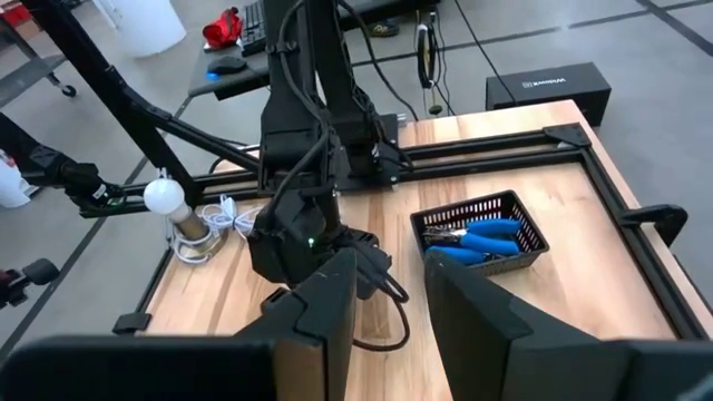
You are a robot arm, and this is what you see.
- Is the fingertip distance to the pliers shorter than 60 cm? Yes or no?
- yes
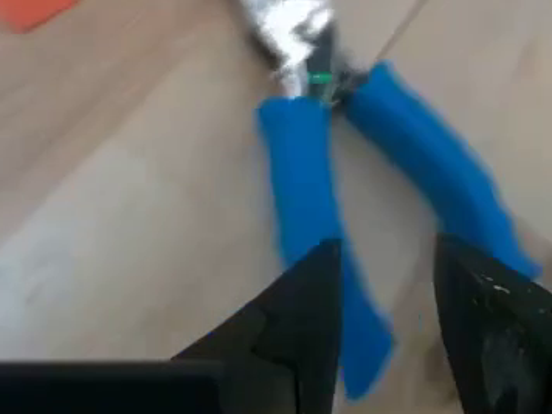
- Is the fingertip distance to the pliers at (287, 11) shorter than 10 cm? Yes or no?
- yes
